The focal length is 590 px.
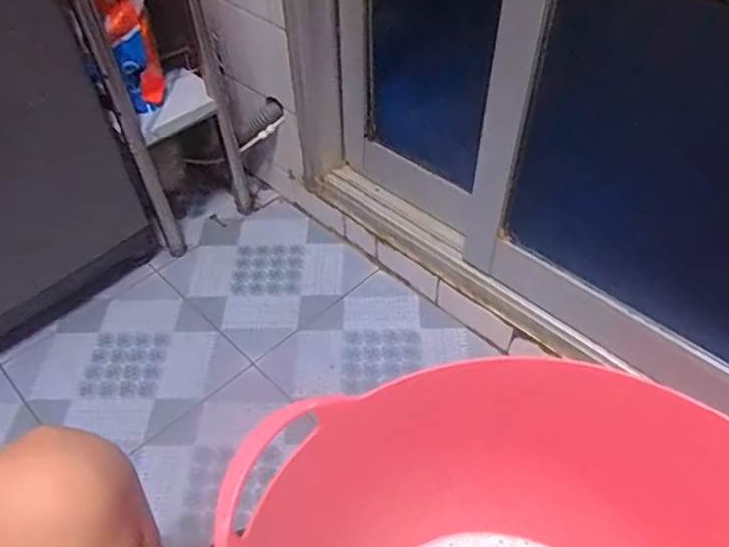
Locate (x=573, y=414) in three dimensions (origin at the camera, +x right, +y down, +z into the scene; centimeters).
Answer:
(19.0, 12.9, 52.8)

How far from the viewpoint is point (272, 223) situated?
3.788 feet

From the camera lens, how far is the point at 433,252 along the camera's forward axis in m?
0.970

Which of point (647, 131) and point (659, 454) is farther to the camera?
point (647, 131)

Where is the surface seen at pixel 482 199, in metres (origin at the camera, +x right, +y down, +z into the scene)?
(0.164, -0.102, 0.823)

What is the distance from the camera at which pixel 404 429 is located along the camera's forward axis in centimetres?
52.5

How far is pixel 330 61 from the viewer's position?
3.193 feet

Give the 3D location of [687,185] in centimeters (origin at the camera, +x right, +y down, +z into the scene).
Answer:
(37.7, -10.1, 69.4)

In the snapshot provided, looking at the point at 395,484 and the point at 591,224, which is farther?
the point at 591,224

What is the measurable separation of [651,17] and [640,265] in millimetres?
290

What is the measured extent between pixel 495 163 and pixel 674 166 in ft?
0.686

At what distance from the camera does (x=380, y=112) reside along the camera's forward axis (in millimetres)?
999

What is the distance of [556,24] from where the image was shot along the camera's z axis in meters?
0.640

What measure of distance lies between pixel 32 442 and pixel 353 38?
0.766 m

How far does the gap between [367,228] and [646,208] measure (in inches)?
18.65

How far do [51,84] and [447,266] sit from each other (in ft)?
2.219

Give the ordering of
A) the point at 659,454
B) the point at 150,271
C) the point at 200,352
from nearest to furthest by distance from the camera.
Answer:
the point at 659,454, the point at 200,352, the point at 150,271

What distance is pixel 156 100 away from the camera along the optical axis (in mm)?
967

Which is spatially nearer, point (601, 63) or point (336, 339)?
point (601, 63)

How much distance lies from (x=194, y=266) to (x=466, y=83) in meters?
0.572

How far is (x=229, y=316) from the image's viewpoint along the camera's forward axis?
1003mm

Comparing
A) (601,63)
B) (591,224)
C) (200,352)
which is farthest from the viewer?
(200,352)

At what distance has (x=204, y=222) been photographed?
115.5 centimetres
